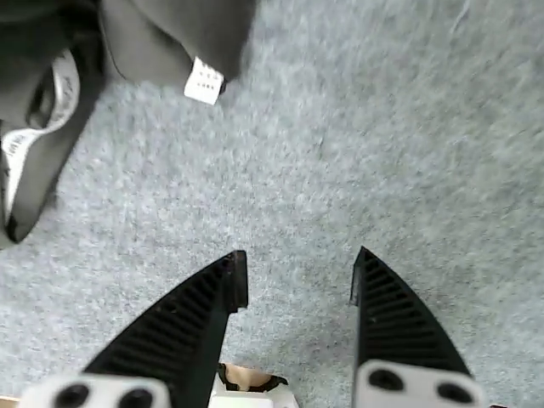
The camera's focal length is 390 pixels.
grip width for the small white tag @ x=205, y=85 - 1.4cm
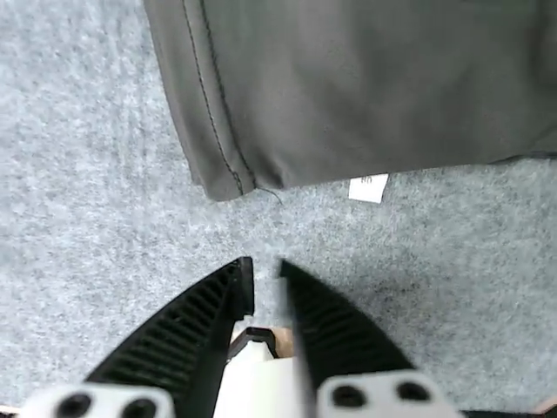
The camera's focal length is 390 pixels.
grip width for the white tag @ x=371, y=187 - 1.6cm
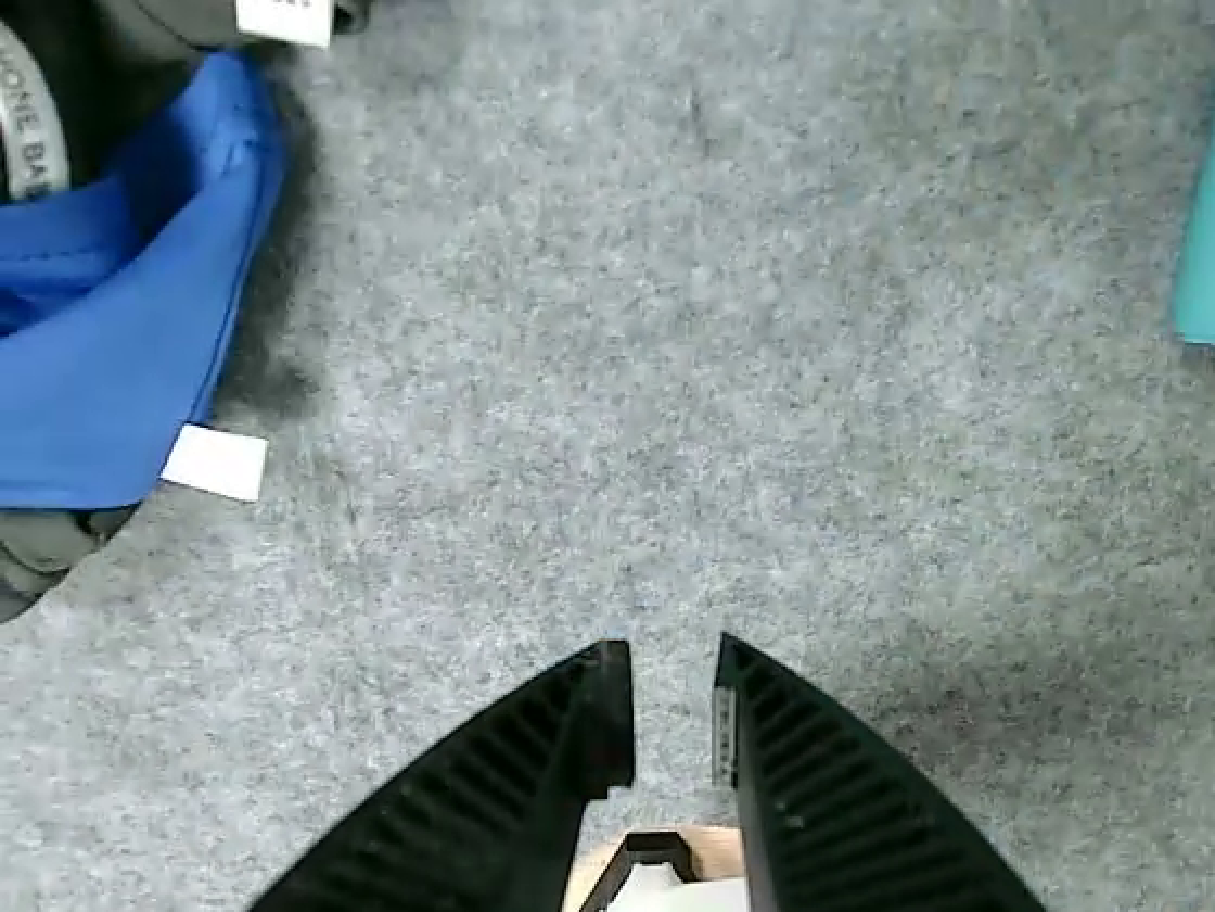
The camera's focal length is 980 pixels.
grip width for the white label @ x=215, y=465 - 1.8cm
